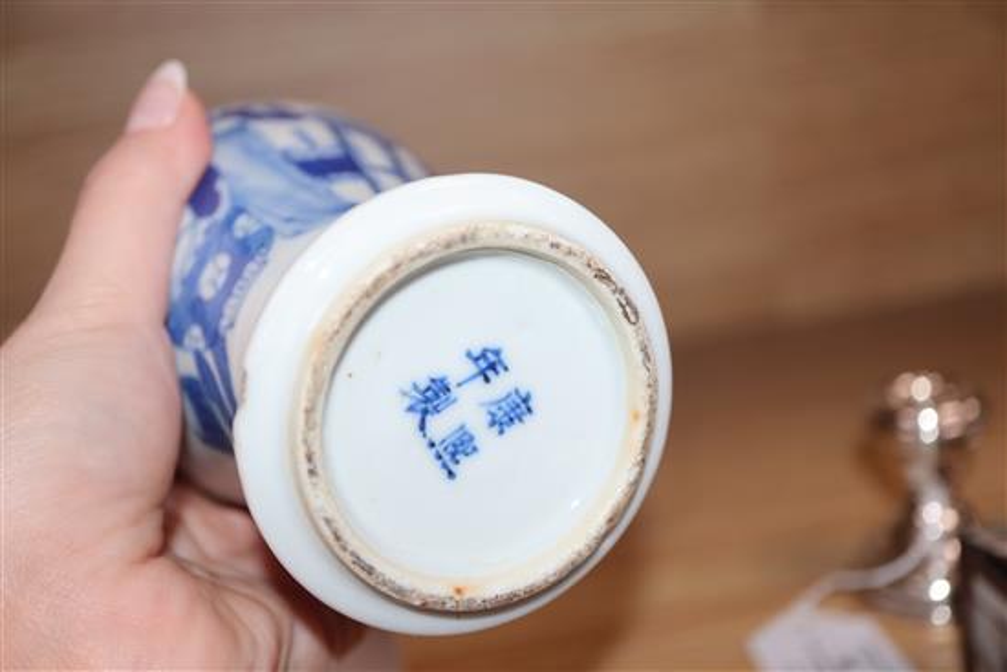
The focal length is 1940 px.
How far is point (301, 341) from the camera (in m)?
0.43
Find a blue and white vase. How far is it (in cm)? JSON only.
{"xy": [411, 372], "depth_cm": 44.3}
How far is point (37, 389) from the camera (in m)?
0.48
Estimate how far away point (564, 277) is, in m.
0.45
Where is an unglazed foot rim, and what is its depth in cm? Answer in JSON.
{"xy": [343, 336], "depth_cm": 42.7}
